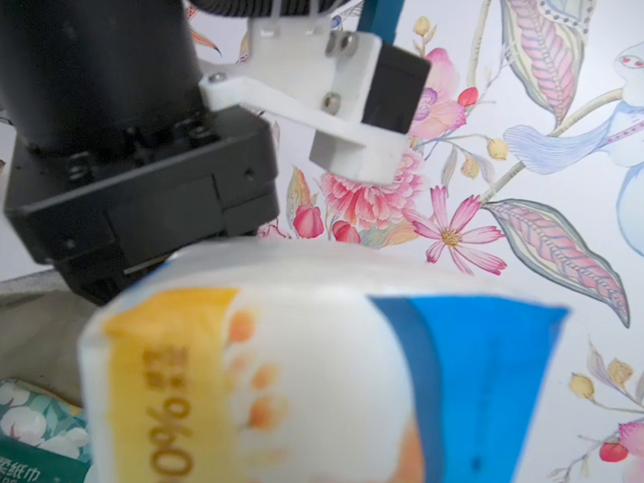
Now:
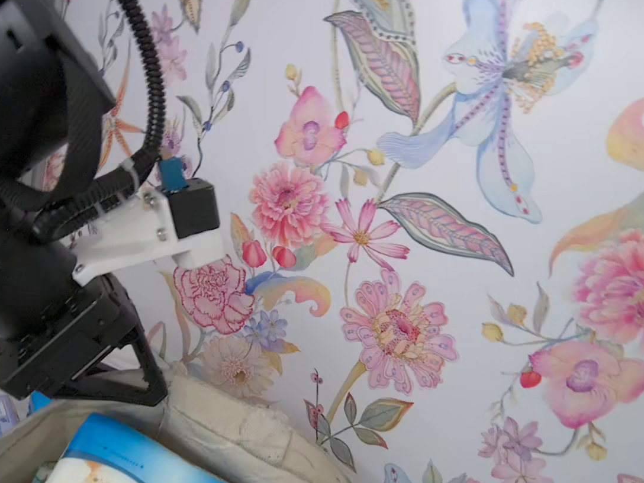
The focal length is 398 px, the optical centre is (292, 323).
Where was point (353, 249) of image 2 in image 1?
[435, 247]
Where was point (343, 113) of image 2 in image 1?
[472, 89]
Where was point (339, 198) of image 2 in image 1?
[436, 185]
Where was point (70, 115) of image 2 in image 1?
moved
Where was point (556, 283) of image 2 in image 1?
out of view
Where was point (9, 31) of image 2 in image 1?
out of view
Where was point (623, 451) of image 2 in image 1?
out of view
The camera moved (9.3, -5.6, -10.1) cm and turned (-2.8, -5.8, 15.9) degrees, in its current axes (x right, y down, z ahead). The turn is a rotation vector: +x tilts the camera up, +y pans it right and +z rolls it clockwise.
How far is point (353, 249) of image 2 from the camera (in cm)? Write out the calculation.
Match in image 1: (435, 247)
Lens distortion: small
Corrected for the turn = (435, 247) rotated by (2.8, 5.8, -15.9) degrees = (453, 179)
Disparity in x = 453 - 353 = 100 px
Pixels from centre = 453 - 292 = 161 px
Depth = (focal length * move right - pixels from centre * move ahead) / disparity = (398 * 9.3 - 161 * (-10.1)) / 100 = (3701.4 - (-1626.1)) / 100 = 5327.5 / 100 = 53.3 cm
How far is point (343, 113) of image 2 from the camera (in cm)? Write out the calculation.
Match in image 1: (472, 89)
Lens distortion: small, but non-square pixels can throw off triangulation
Depth ≈ 48.3 cm
